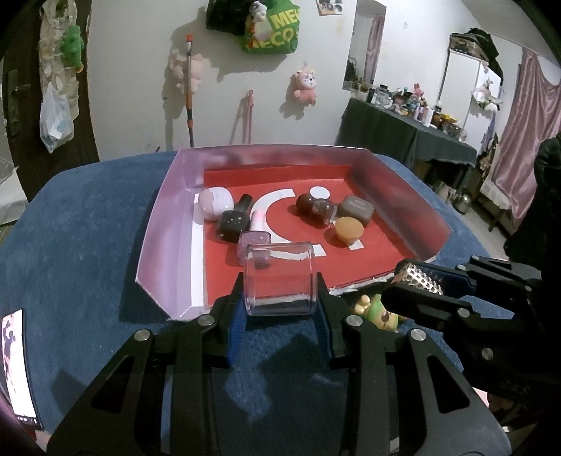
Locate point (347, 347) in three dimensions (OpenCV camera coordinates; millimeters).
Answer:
(25, 45, 67)

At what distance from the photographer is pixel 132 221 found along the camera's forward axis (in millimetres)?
251

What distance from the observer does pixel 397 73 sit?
1.321 metres

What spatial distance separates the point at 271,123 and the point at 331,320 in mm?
1498

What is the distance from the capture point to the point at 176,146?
1.264m

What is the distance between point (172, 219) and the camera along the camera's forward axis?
0.235 metres

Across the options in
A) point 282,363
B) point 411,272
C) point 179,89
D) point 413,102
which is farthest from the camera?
point 413,102

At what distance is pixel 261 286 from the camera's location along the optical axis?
101mm

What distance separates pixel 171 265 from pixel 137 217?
0.118 metres

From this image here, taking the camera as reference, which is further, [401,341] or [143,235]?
[143,235]

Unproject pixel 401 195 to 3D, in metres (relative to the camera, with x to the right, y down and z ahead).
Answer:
(0.183, -0.042, 0.284)

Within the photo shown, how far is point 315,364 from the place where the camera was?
0.501ft

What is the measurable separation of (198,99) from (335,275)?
132.1cm

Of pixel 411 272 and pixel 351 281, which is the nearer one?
pixel 411 272

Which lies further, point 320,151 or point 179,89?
point 179,89

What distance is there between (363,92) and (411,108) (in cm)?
45.7

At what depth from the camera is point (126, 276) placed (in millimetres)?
189

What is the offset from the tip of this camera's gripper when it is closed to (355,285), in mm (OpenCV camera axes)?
(64, 17, 39)

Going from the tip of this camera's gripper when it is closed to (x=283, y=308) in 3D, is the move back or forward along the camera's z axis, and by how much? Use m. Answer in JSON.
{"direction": "back", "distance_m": 0.031}

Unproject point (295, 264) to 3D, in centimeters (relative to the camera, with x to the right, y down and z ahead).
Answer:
(0.8, 2.0, 10.5)

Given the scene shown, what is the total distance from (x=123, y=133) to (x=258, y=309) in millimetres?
1508

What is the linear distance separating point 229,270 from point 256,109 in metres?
1.336

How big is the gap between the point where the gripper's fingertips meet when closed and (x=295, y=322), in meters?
0.077

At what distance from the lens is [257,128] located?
1.379m

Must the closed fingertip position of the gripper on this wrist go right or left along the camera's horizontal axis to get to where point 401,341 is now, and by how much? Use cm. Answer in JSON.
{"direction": "right", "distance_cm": 4.8}

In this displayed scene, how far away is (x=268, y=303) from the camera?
0.099 metres

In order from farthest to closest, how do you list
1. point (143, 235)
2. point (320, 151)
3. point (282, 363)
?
1. point (320, 151)
2. point (143, 235)
3. point (282, 363)
